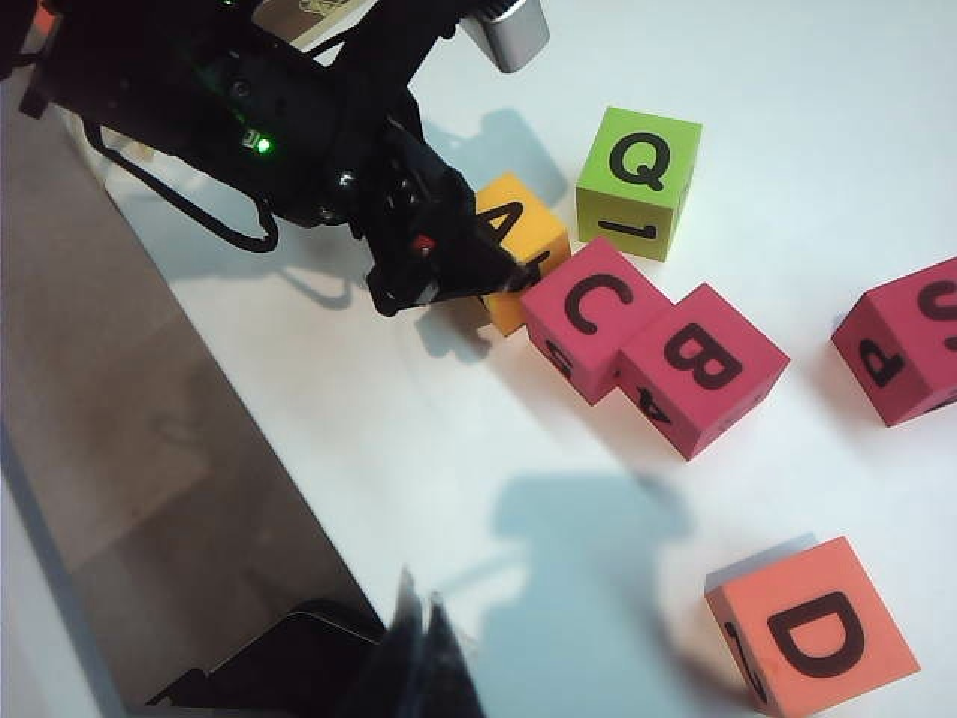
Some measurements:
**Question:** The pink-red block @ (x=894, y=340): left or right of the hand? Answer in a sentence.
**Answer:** Horizontally, the pink-red block @ (x=894, y=340) is offset from the gripper to the right.

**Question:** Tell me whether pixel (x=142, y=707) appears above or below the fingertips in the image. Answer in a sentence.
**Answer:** In the image, pixel (x=142, y=707) is below the fingertips.

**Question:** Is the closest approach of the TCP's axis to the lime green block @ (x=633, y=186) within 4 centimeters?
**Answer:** No.

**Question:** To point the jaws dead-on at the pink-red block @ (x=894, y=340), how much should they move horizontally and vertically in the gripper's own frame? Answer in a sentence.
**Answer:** To center the pink-red block @ (x=894, y=340) on the tool axis, the gripper moves 17.7 centimeters right and 6.3 centimeters down.

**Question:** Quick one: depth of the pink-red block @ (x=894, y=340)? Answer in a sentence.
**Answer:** From the lens, the pink-red block @ (x=894, y=340) is about 28.8 centimeters away.

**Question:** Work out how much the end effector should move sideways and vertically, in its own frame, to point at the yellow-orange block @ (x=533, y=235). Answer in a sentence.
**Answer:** To line the gripper up with the yellow-orange block @ (x=533, y=235) in its own frame, it should move 2.6 centimeters right and 4.1 centimeters down.

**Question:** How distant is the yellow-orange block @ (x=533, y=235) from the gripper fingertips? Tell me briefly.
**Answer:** Distance from the fingertips to the yellow-orange block @ (x=533, y=235): 25.7 centimeters.

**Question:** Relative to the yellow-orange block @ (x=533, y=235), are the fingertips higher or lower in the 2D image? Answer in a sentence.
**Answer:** The fingertips are lower in the 2D image.

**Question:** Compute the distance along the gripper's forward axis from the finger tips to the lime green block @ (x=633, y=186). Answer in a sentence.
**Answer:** The remaining forward travel before the fingers are even with the lime green block @ (x=633, y=186) is 27.0 centimeters.

